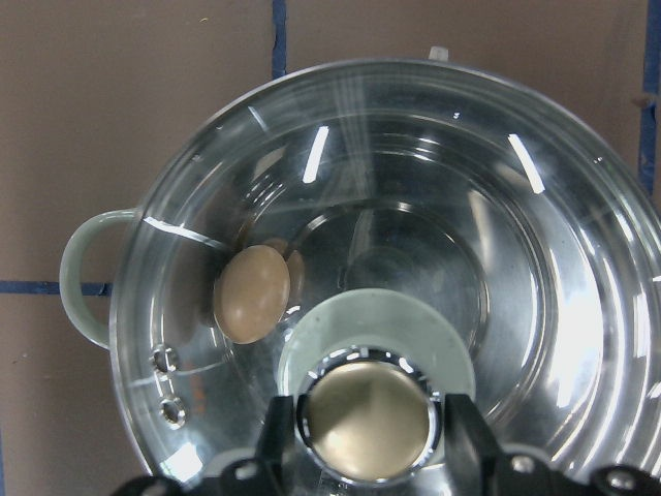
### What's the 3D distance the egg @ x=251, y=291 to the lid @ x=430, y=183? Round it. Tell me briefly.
The distance separating the egg @ x=251, y=291 and the lid @ x=430, y=183 is roughly 0.12 meters.

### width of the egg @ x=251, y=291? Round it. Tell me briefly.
The real-world width of the egg @ x=251, y=291 is close to 0.04 meters.

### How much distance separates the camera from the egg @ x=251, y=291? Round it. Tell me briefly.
The distance from the camera to the egg @ x=251, y=291 is 0.27 meters.

